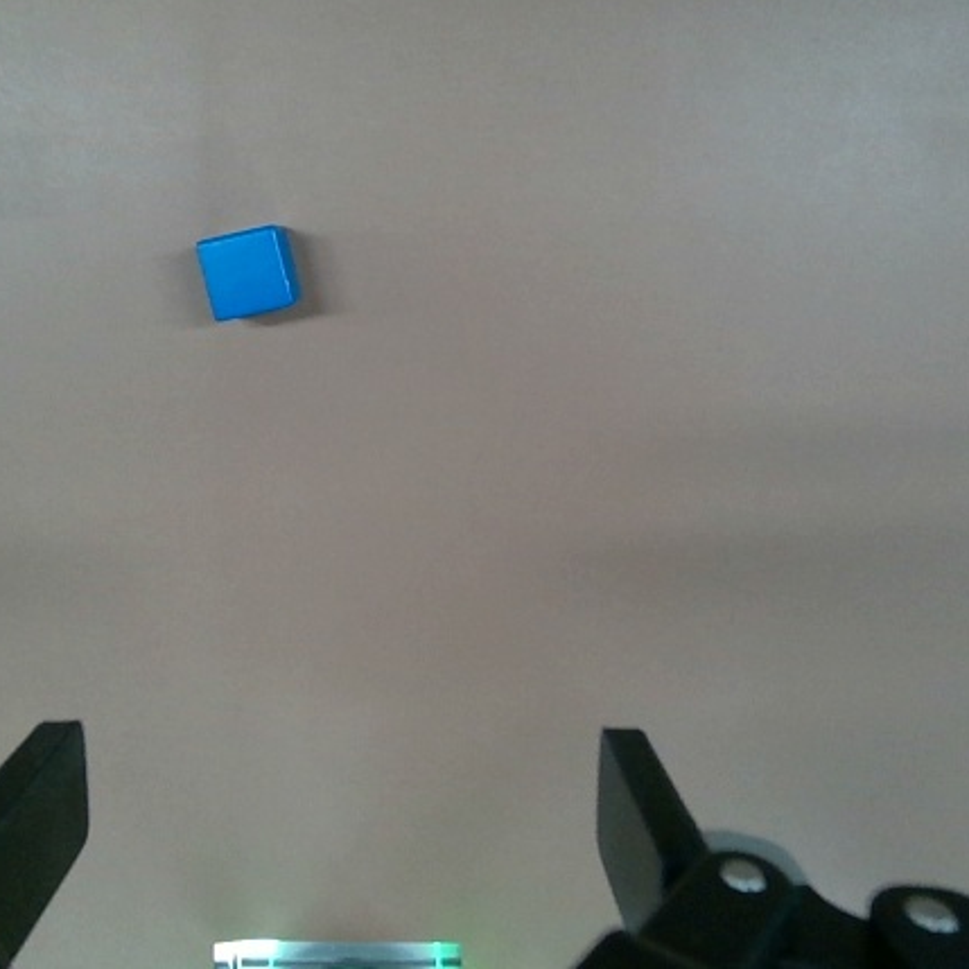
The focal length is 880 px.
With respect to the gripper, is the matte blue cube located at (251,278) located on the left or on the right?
left

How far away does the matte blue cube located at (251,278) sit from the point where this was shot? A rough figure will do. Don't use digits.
twenty-one inches

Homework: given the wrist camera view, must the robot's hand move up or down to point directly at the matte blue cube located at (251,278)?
up

